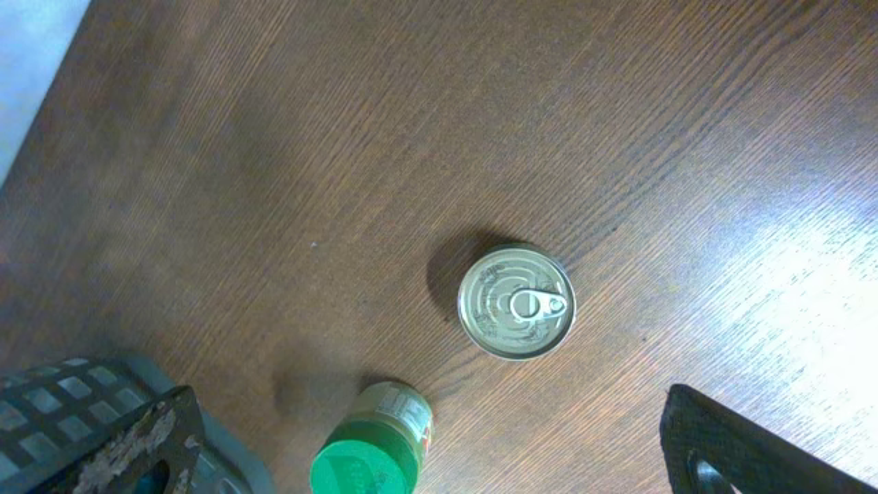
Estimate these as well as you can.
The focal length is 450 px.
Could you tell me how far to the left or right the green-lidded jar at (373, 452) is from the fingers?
left by 3.8 centimeters
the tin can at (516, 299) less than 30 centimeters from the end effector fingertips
yes
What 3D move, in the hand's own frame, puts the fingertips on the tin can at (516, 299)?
right by 5.2 centimeters, then down by 8.2 centimeters, then forward by 17.8 centimeters
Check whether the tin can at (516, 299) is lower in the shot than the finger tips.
no
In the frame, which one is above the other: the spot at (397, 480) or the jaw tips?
the jaw tips
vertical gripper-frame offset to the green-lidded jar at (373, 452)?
down by 15.8 centimeters
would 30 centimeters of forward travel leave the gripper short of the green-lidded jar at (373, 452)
no
